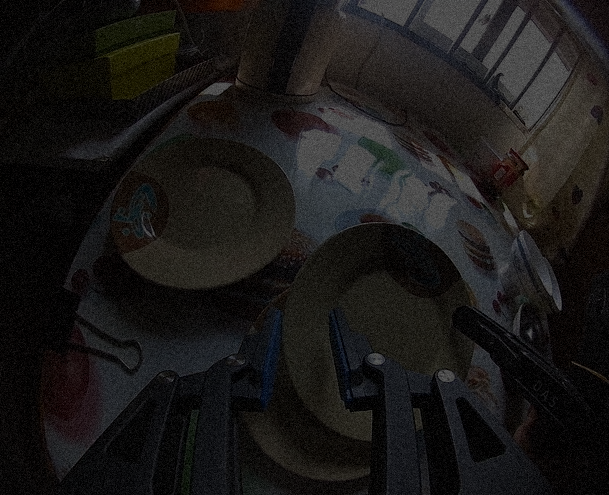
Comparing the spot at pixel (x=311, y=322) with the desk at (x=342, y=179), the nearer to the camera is the spot at pixel (x=311, y=322).
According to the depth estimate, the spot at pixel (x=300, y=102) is 31.3 cm from the camera.
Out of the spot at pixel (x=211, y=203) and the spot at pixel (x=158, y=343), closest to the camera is the spot at pixel (x=158, y=343).
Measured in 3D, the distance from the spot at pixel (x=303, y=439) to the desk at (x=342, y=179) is 23.9 cm.
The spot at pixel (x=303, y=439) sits 10.2 cm from the camera.
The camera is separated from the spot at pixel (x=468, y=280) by 23.4 cm.
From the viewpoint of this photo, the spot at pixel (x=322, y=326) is 12.6 cm away.
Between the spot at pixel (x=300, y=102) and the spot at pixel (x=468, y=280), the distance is 35.2 cm.
